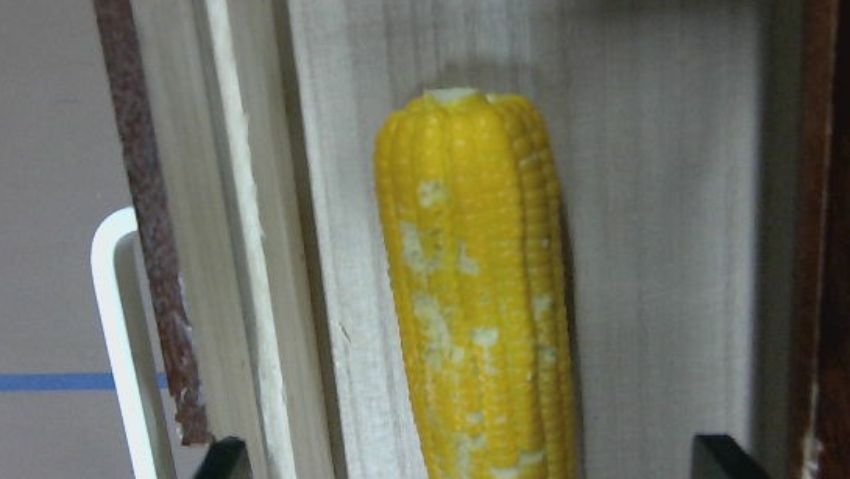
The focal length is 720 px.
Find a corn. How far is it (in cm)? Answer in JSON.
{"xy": [468, 191], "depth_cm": 18.8}
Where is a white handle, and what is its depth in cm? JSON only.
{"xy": [114, 266], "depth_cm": 21.1}
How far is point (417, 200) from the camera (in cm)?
19.0
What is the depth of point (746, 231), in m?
0.227
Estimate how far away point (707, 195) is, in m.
0.226
